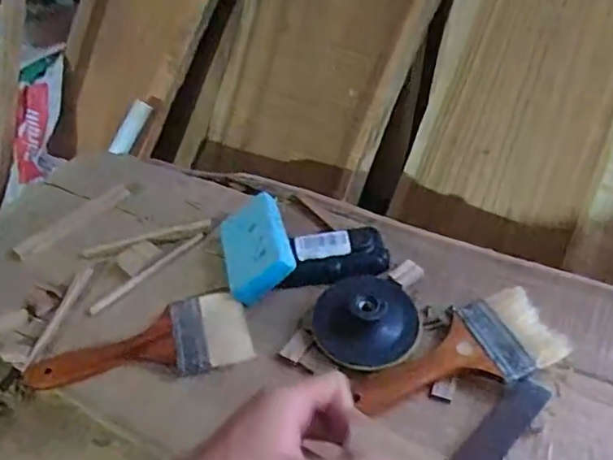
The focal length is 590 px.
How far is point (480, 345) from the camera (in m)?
0.446
